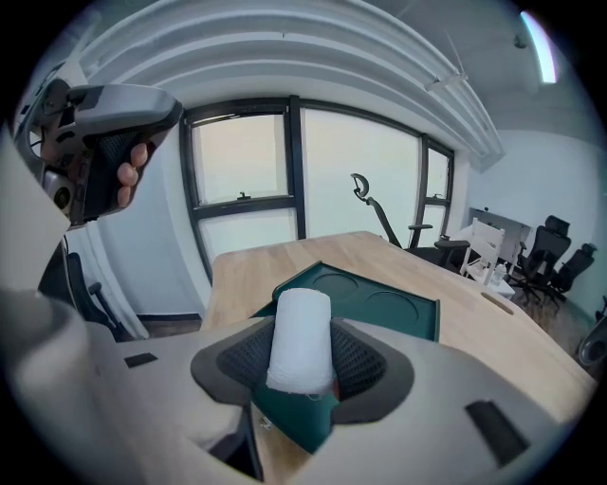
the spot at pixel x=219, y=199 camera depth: 104.8 cm
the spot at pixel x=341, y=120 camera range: 106.2 cm
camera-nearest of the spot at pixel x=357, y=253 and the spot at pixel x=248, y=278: the spot at pixel x=248, y=278
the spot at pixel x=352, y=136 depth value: 114.6 cm
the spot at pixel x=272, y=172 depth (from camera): 110.2 cm
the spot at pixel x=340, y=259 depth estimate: 50.7 cm
